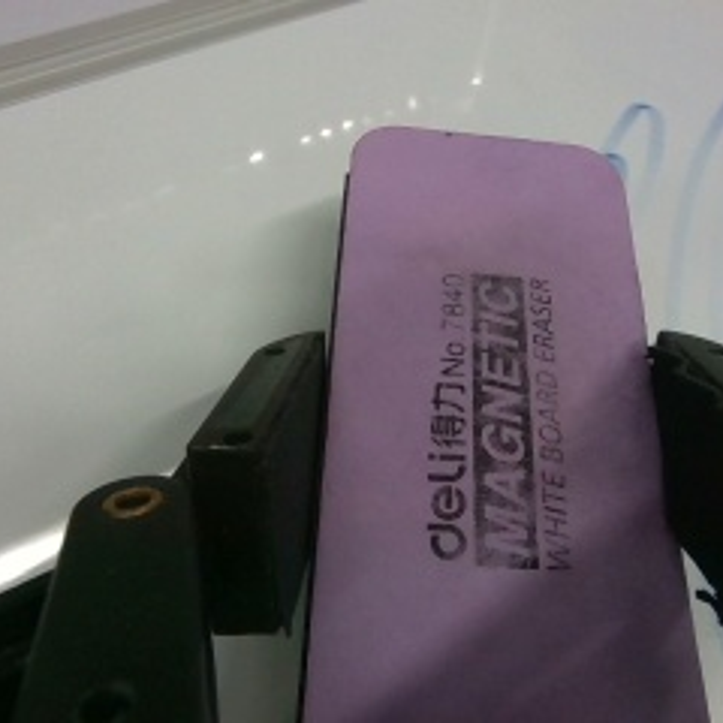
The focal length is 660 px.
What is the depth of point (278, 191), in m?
0.147
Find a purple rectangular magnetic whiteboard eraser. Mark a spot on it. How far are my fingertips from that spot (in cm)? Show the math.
Where the fingertips would meet: at (483, 405), depth ≈ 11.4 cm
Purple rectangular magnetic whiteboard eraser: at (501, 613), depth ≈ 7.6 cm
Forward = object depth − fingertip depth = 7.6 − 11.4 = -3.8 cm
Right of the fingertips ≈ -0.1 cm
Down from the fingertips ≈ 2.2 cm
Straight-line distance = √(forward² + right² + down²) = √((-3.8)² + (-0.1)² + 2.2²) = 4.4 cm
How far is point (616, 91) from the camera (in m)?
0.177
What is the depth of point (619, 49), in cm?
18.5
